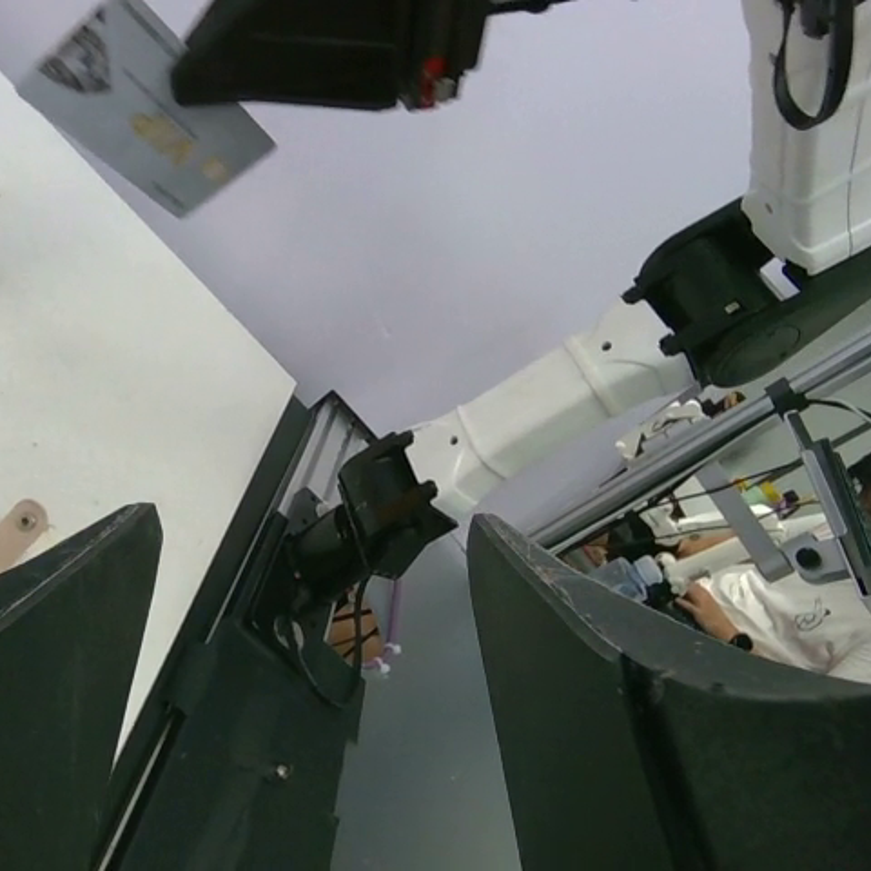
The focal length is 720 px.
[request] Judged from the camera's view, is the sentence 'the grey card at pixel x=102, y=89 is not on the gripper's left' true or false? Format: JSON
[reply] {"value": "false"}
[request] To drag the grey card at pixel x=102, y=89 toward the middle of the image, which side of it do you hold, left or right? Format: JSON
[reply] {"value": "right"}
